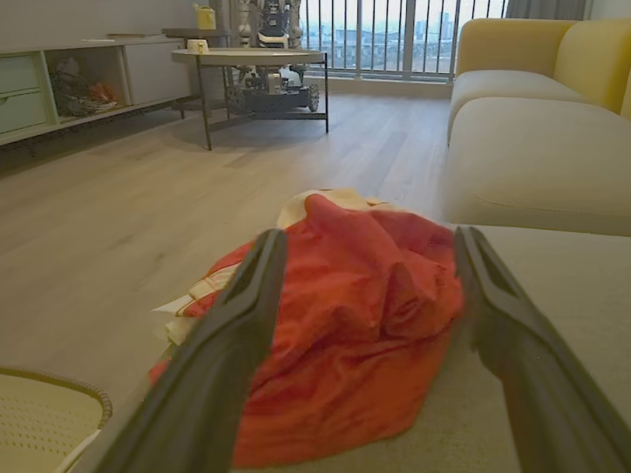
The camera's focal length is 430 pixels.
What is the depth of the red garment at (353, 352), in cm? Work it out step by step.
True size ≈ 15.6 cm
Edge pixels: (329, 455), (387, 211)
Size in the image = √((387 - 329)² + (455 - 211)²) = 251 px
Depth = focal length × true size / size in the image = 430 × 15.6 / 251 = 26.7 cm
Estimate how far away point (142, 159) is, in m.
2.01
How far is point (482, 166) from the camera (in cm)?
87.2
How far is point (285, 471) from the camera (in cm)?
24.4
